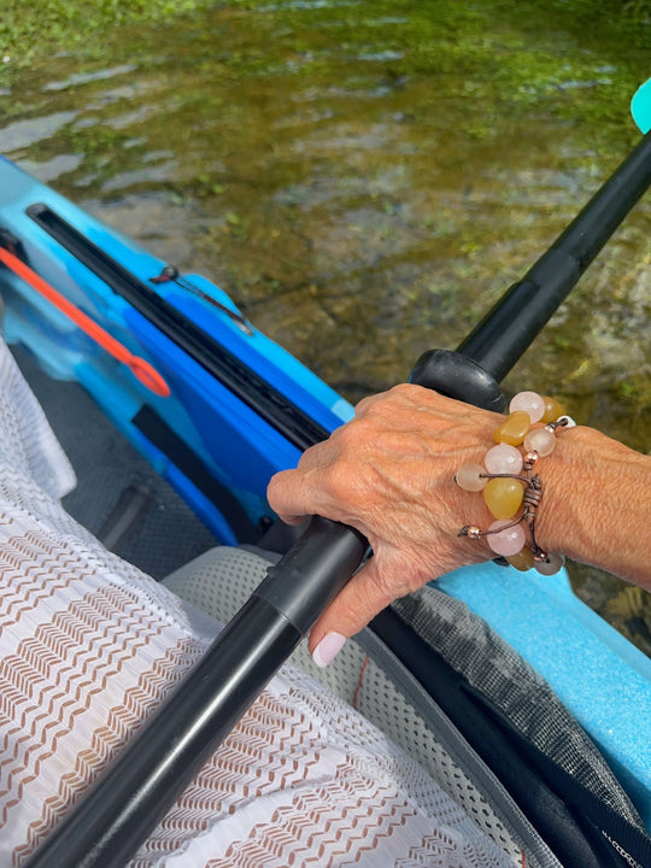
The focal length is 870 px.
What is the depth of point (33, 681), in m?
0.357
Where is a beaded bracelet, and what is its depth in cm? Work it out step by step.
Position in the image: (517, 481)
Opposite edges: (508, 561), (527, 392)
Span in the image = √((527 − 508)² + (561 − 392)²) = 170 px
Actual span ≈ 7.0 cm
Depth = focal length × actual span ÷ span in the image = 870 × 7.0 ÷ 170 = 35.8 cm
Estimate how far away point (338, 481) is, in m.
0.379
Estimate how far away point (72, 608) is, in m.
0.378
